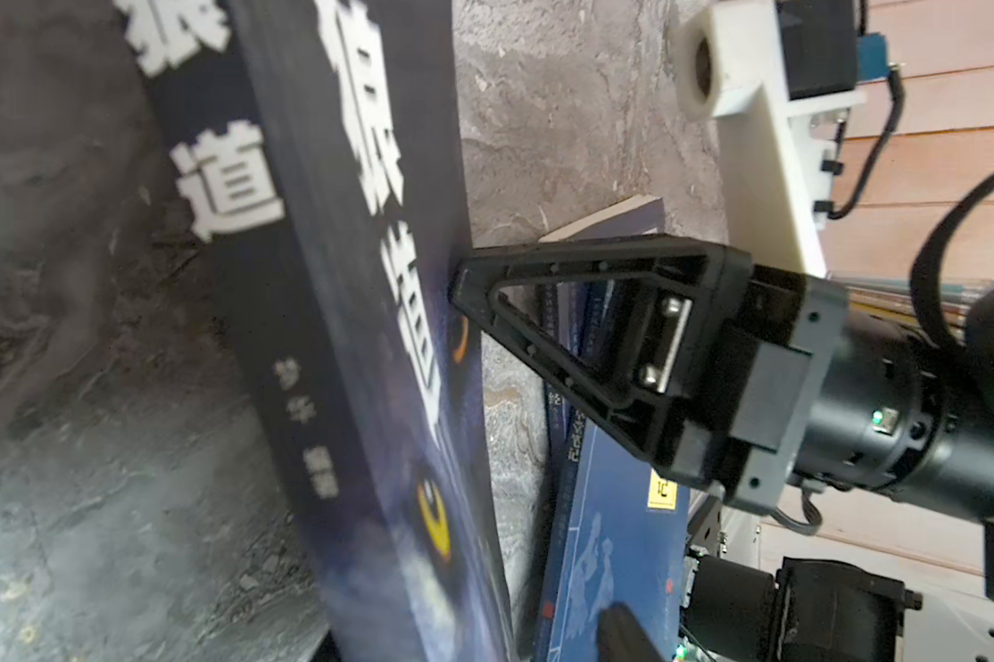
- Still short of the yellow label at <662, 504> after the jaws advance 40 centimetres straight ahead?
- No.
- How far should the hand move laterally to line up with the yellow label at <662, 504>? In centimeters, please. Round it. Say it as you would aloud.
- Right by ten centimetres.
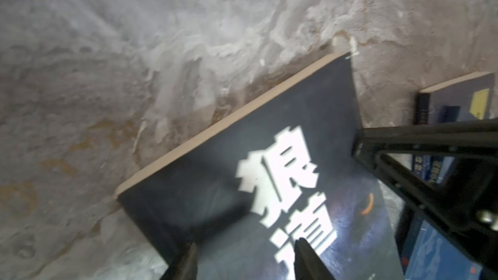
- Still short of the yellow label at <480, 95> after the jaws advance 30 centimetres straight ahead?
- No.
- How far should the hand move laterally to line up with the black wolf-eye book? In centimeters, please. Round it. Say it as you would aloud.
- Right by one centimetre.
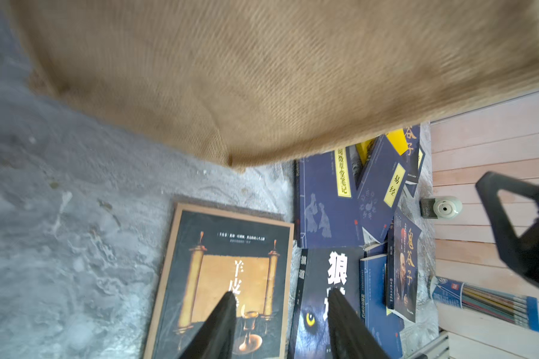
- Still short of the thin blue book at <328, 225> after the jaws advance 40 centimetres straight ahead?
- No.
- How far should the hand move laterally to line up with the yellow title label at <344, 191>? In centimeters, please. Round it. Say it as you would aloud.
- Right by eleven centimetres.
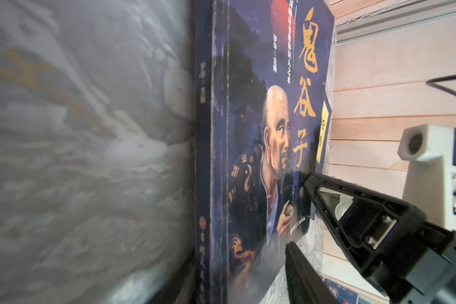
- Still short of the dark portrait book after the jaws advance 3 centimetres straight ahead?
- Yes.
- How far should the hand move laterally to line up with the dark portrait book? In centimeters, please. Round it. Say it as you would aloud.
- Right by one centimetre.
